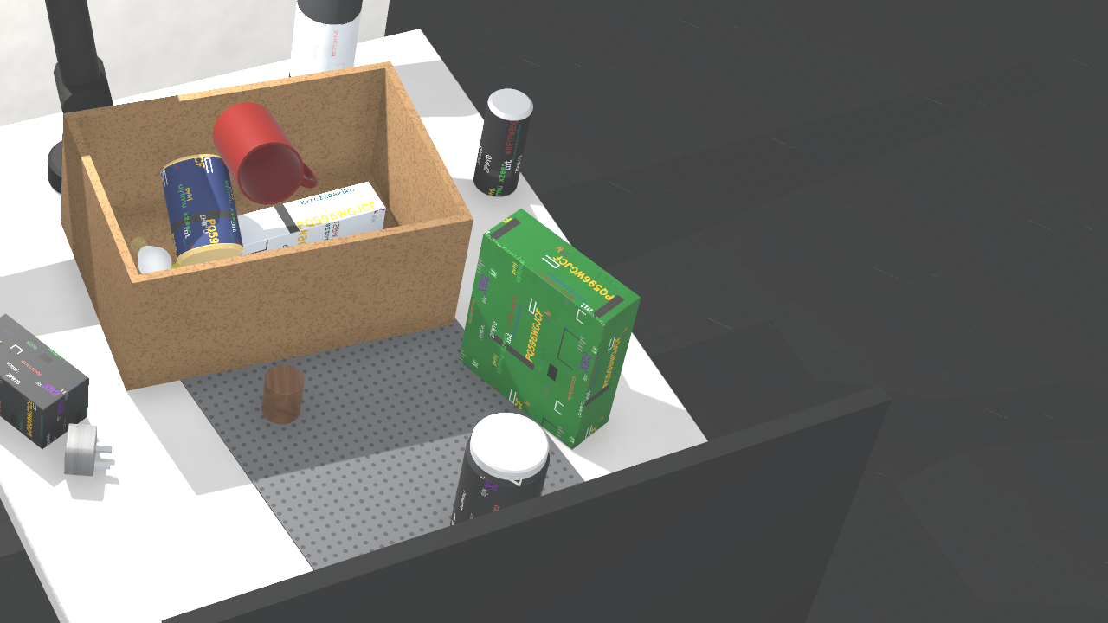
* **sensor-to-box at (x=547, y=328) distance:** 2.72 m
* **measured depth of the jar at (x=500, y=465):** 2.57 m
* **the can at (x=201, y=209)–the jar at (x=500, y=465) distance:** 0.48 m
* **distance camera to the spot at (x=144, y=620):** 2.56 m
* **measured depth of the can at (x=201, y=209):** 2.79 m
* **the spot at (x=642, y=319) depth value:** 4.06 m
* **spatial distance the spot at (x=144, y=620) to the box at (x=547, y=328):** 0.52 m
